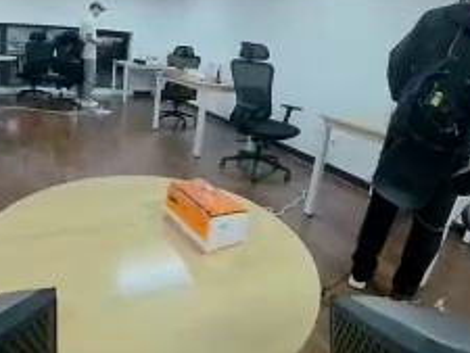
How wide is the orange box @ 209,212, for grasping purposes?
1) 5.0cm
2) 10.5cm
2
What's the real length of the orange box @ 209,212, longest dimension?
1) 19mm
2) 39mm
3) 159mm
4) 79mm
3
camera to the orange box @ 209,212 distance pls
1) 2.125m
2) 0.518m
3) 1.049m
2
